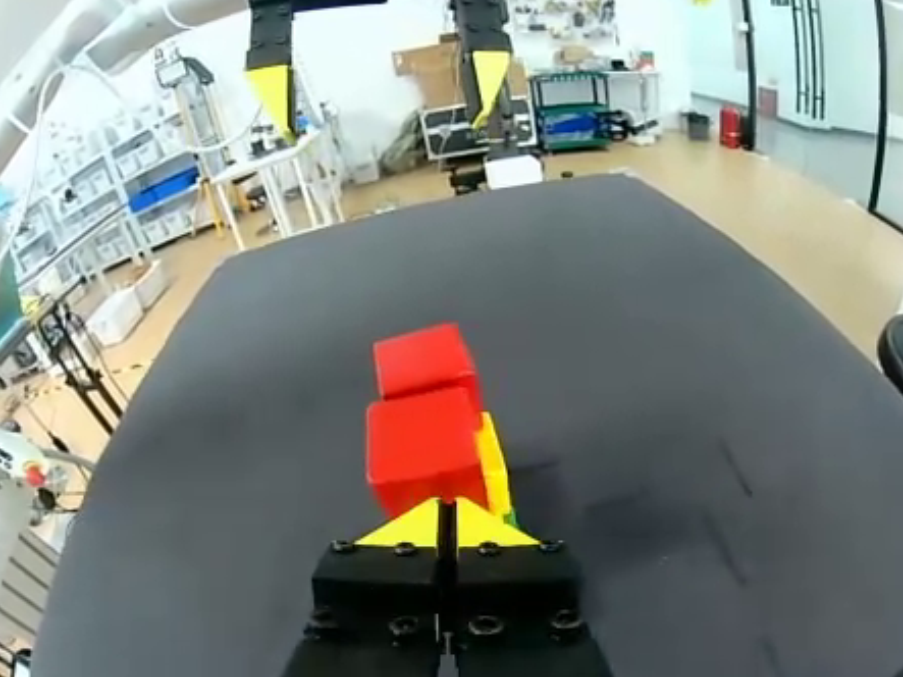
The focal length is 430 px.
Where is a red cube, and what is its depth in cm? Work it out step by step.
Location: (420, 453)
Edges: (367, 465), (475, 444)
Size in pixels = √((475 - 367)² + (465 - 444)²) = 110 px
Actual size ≈ 2.9 cm
Distance from the camera = focal length · actual size / size in pixels = 430 · 2.9 / 110 = 11.3 cm
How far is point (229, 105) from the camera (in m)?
3.379
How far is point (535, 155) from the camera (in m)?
3.266
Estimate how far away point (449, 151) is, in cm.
347.1
